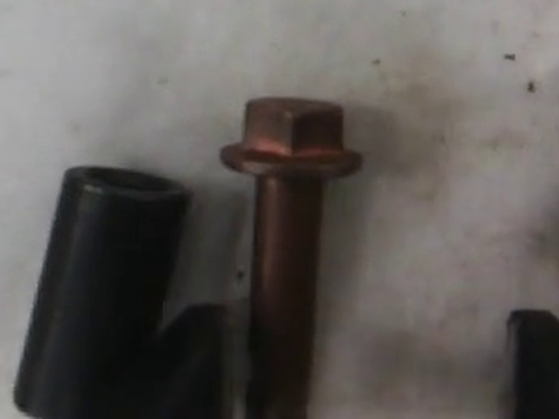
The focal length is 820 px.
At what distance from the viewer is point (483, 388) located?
4.98 inches

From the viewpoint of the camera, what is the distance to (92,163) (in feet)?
0.41

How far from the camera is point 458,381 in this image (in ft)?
0.42

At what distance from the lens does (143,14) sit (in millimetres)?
122

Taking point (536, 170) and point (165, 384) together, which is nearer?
point (165, 384)

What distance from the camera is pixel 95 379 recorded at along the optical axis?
0.12 metres

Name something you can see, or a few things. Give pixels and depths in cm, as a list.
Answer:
- copper bolt (290, 320): 11.6 cm
- black sleeve (102, 288): 11.5 cm

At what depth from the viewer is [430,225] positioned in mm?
123

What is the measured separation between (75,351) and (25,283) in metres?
0.02

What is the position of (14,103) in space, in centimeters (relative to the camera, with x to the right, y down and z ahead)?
(-3.9, -1.6, 12.6)

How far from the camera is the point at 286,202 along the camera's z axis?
11.2 cm

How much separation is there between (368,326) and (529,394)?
2.6cm

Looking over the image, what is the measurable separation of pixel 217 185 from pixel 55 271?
0.084 ft

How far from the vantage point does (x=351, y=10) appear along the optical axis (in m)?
0.12

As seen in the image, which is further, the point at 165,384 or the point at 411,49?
the point at 411,49

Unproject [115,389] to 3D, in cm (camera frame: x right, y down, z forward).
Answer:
(-1.8, 1.9, 9.4)

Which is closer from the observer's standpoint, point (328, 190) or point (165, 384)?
point (165, 384)
